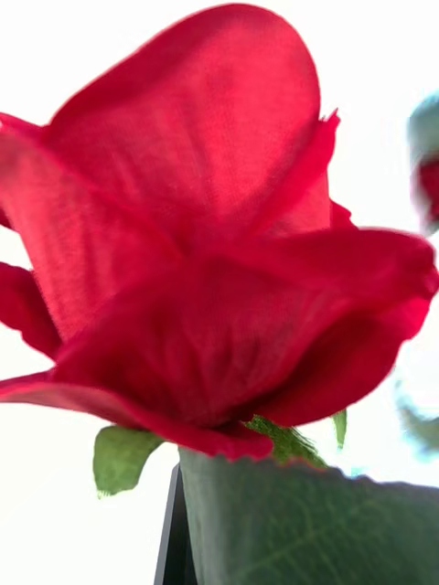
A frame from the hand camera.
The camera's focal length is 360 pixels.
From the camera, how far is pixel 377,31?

It's about 0.333 meters away.

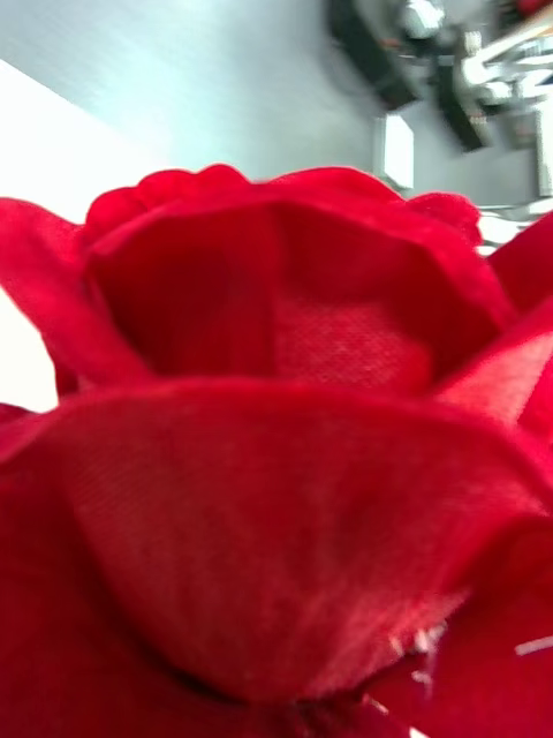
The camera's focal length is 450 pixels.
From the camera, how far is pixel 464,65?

It's about 3.067 meters away.

